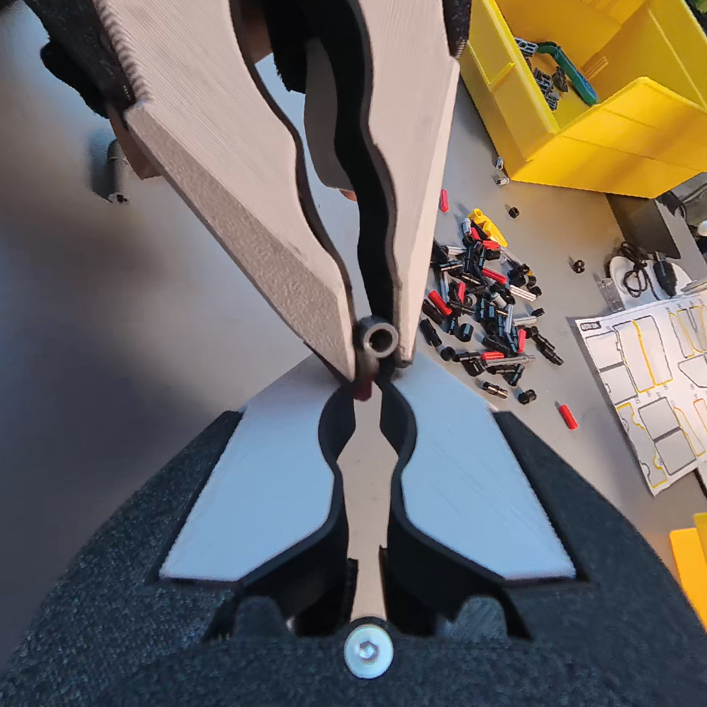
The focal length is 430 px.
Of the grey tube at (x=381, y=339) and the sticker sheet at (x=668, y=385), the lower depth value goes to the grey tube.
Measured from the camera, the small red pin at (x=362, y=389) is 108 millimeters away.
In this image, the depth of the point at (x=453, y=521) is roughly 70 millimeters.
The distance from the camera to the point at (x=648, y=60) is 470 millimeters.
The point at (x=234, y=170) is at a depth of 77 millimeters.
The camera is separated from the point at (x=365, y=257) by 100 millimeters.
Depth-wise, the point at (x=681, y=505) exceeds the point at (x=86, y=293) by 126 millimeters.
